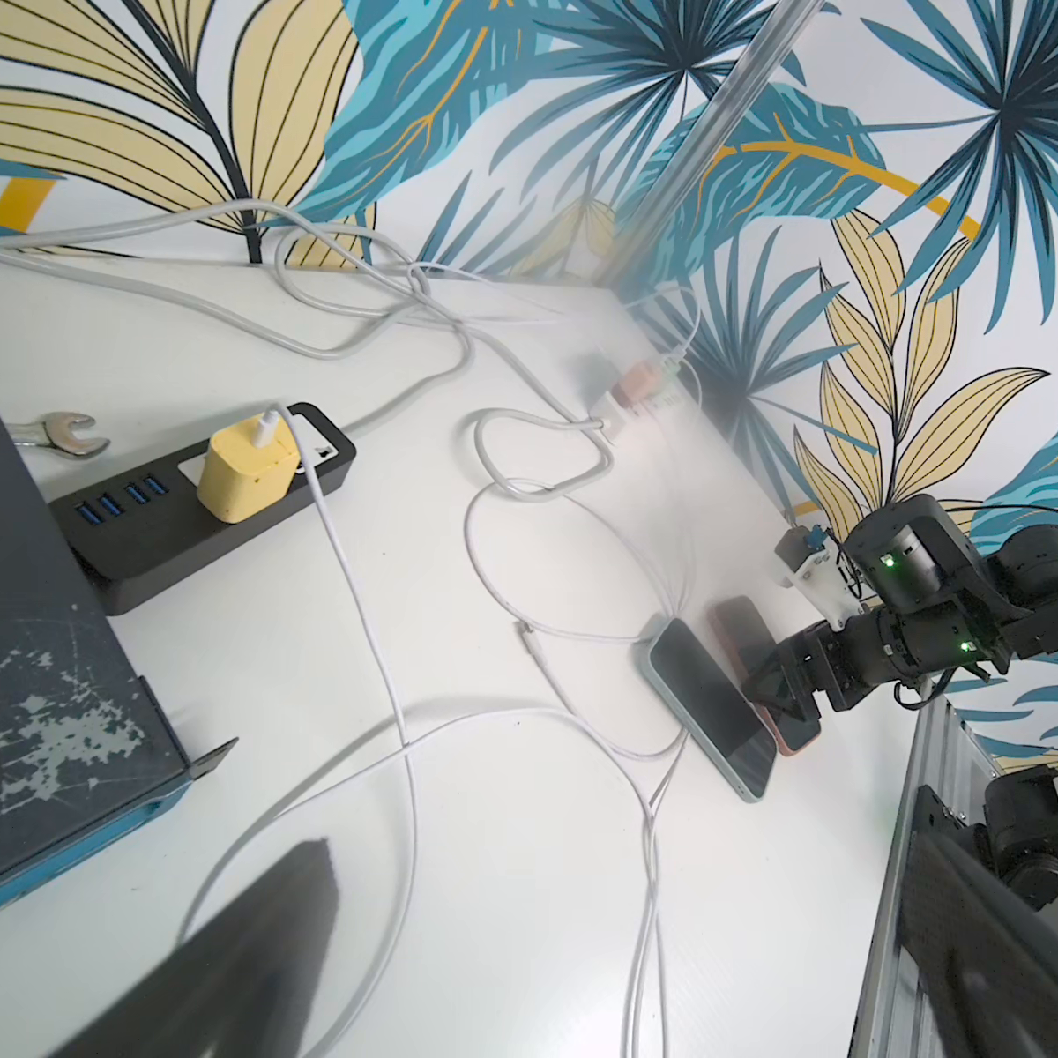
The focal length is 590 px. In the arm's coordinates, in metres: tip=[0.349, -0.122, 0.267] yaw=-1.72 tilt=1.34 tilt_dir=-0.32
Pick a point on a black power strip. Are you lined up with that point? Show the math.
Black power strip: at (140, 531)
Spot straight below the gripper: (239, 1055)
Error right in the image ≈ -0.128 m
Error up in the image ≈ 0.172 m
Image right, in the arm's axes = (cos(yaw), sin(yaw)) = (cos(-1.72), sin(-1.72)) = (-0.149, -0.989)
Image up, in the arm's axes = (-sin(yaw), cos(yaw)) = (0.989, -0.149)
Move = error right × image right + error up × image up = -0.128 × (-0.149, -0.989) + 0.172 × (0.989, -0.149) = (0.189, 0.101) m
Target = tip + move = (0.349, -0.122) + (0.189, 0.101) = (0.538, -0.021) m
Length of the move = √(0.189² + 0.101²) = 0.214 m
Lined up (within 0.02 m)? 0.214 ≥ 0.02, so no
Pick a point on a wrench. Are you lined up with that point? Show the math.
Wrench: at (52, 431)
Spot straight below the gripper: (239, 1055)
Error right in the image ≈ -0.192 m
Error up in the image ≈ 0.221 m
Image right, in the arm's axes = (cos(yaw), sin(yaw)) = (cos(-1.72), sin(-1.72)) = (-0.149, -0.989)
Image up, in the arm's axes = (-sin(yaw), cos(yaw)) = (0.989, -0.149)
Move = error right × image right + error up × image up = -0.192 × (-0.149, -0.989) + 0.221 × (0.989, -0.149) = (0.247, 0.157) m
Target = tip + move = (0.349, -0.122) + (0.247, 0.157) = (0.596, 0.035) m
Length of the move = √(0.247² + 0.157²) = 0.293 m
Lined up (within 0.02 m)? 0.293 ≥ 0.02, so no
